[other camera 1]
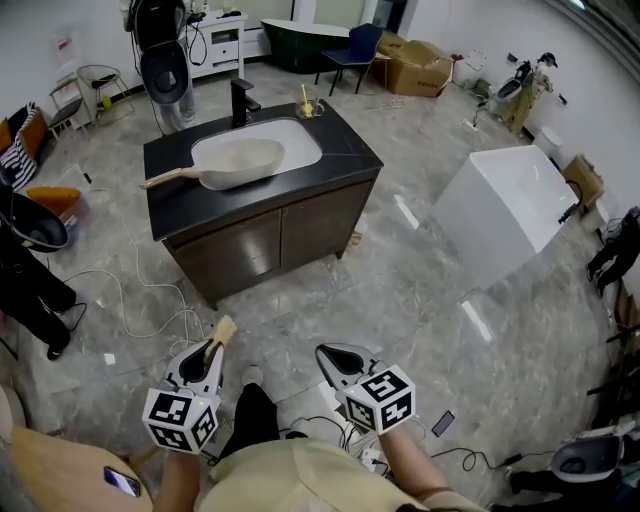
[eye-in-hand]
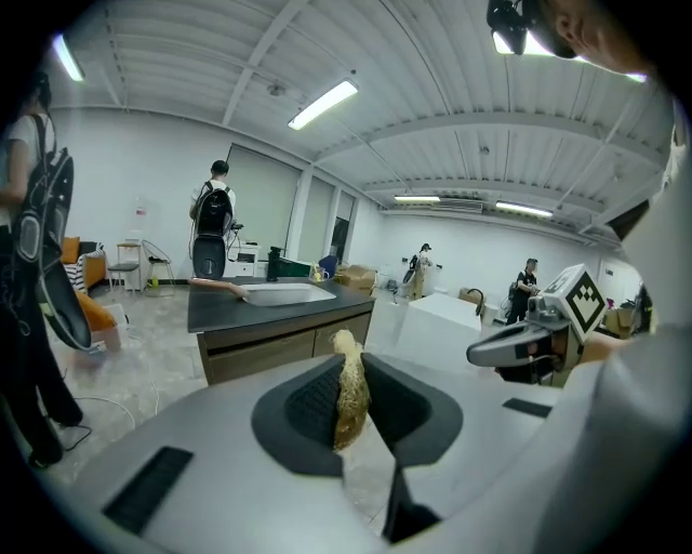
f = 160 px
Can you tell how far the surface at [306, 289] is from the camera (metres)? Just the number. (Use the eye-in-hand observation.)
0.66

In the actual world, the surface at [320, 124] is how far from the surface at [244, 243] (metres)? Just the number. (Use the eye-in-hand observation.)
2.36

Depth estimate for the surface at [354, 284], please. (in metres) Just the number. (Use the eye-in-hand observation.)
3.45

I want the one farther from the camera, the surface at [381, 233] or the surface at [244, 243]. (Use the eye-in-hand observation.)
surface at [381, 233]

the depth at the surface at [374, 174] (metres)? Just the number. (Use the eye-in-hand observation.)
3.59

